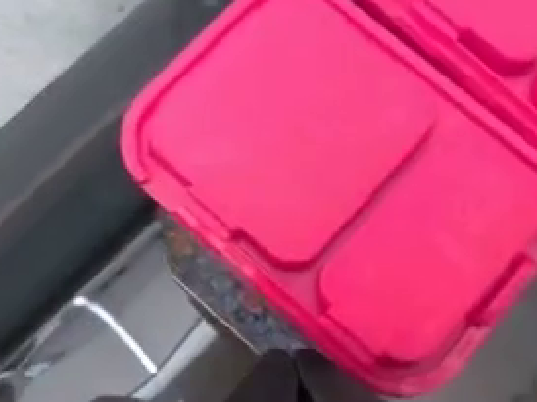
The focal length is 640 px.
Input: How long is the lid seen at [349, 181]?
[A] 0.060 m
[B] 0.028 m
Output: [A] 0.060 m
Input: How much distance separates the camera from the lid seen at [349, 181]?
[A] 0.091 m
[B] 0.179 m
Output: [A] 0.091 m
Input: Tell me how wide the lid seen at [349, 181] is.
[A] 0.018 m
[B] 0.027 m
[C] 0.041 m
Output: [C] 0.041 m
